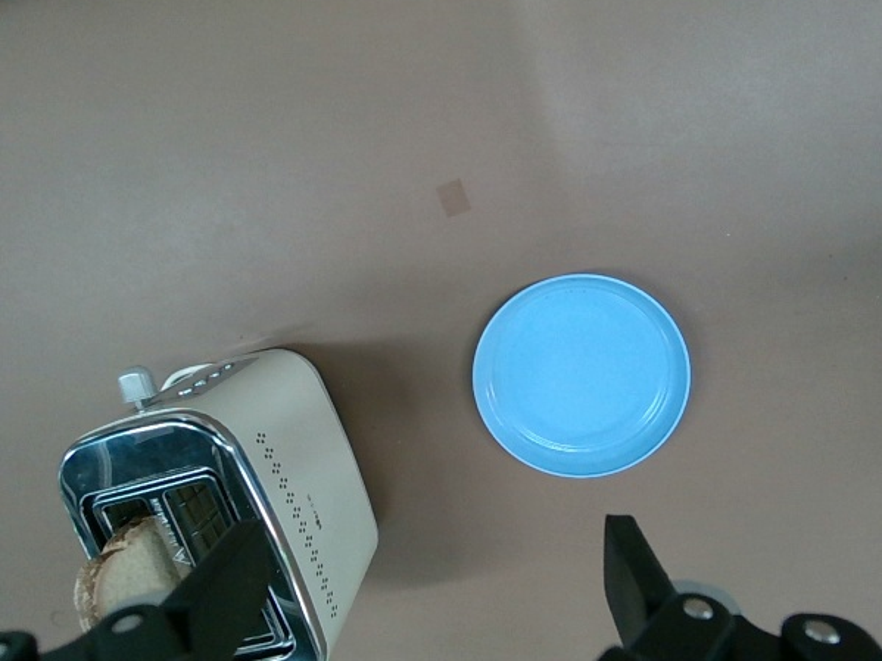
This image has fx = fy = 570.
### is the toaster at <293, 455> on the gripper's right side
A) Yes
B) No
B

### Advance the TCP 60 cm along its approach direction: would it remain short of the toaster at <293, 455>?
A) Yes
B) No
B

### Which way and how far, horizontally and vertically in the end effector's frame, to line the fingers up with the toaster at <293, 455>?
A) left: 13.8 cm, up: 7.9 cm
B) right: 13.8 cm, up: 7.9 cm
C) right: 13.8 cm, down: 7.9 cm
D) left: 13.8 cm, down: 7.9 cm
D

